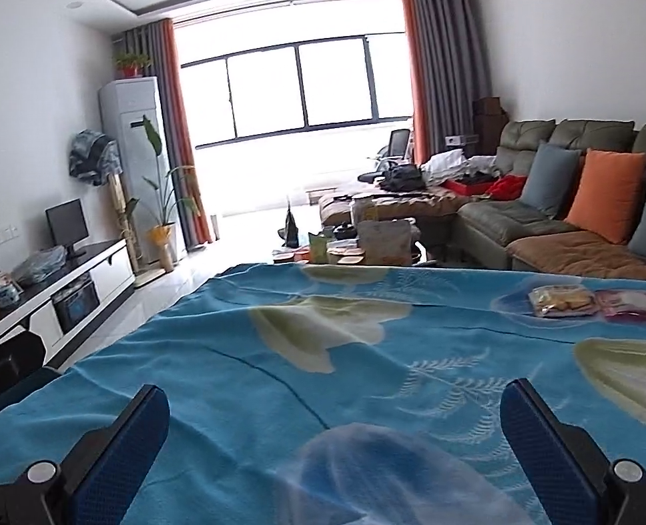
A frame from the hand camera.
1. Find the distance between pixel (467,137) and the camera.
3.347 metres.
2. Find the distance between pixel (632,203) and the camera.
1.348 metres.
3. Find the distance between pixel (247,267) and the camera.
0.562 metres.
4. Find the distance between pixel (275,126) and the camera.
4.848 metres.
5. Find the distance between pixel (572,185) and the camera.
1.829 metres.
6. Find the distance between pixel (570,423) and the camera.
0.206 metres.
